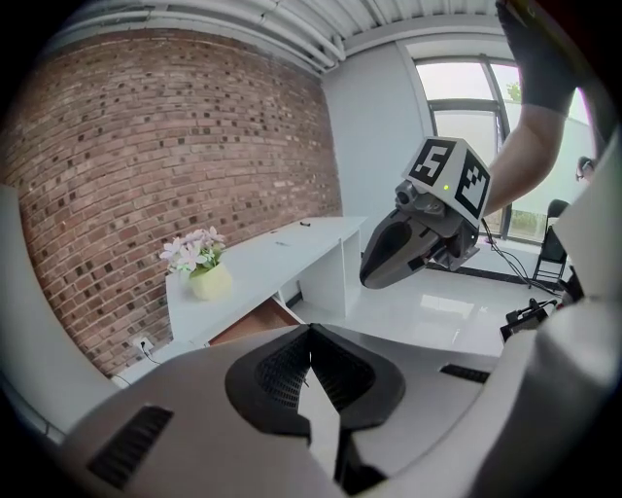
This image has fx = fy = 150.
How far into the scene is the spot at (309, 302), counting from the camera? Give it in centimeters.
138.2 cm
does the camera sit more than 30 cm from the spot at (263, 252)
(yes/no)
yes
I'd like the distance from the camera to the spot at (239, 196). Give it in centimeters.
92.5 cm
How much farther off is the spot at (349, 185) than the spot at (294, 119)? Give it in centimeters.
65.2 cm
From the spot at (239, 196), how far is the spot at (349, 185)? Give it in centimeters.
140.8 cm
I want to know how far the spot at (260, 182) is from the camera. Give it in centimeters.
102.9 cm
What's the camera's distance to the spot at (256, 181)? Give it in centimeters.
99.8 cm
